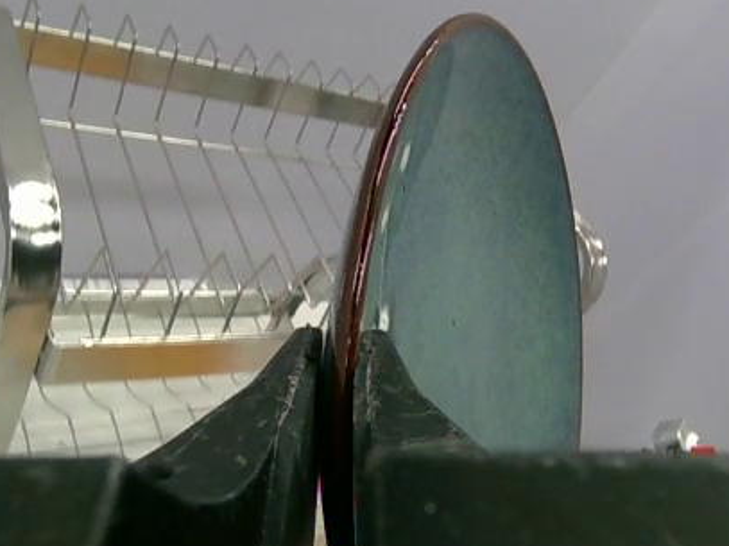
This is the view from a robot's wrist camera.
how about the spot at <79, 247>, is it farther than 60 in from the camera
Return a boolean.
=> false
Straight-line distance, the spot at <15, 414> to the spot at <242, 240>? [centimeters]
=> That's roughly 52.3 cm.
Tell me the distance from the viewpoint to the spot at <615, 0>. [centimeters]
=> That's 83.4 cm.
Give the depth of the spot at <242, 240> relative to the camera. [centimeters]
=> That's 83.9 cm.
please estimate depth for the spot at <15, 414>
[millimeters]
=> That's 327 mm.
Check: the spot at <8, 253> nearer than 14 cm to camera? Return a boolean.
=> false
